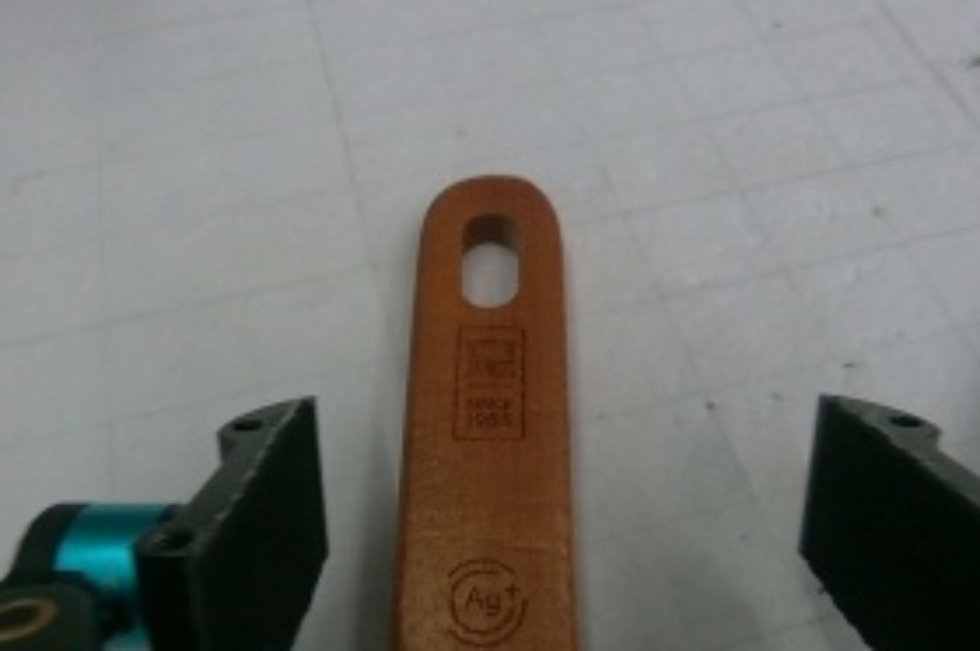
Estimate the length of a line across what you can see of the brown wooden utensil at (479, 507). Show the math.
Actual size ~ 2.4 cm
Edge pixels: (400, 507), (572, 507)
Size in the image = 572 - 400 = 172 px
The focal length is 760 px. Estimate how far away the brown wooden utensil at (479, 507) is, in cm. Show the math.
Depth = focal length * actual size / size in the image = 760 * 2.4 / 172 = 10.6 cm
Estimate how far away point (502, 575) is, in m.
0.102
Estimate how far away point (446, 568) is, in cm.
10.2
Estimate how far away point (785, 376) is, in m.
0.126
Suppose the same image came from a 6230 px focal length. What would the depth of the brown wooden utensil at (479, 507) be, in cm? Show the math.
Depth = focal length * actual size / size in the image = 6230 * 2.4 / 172 = 86.9 cm
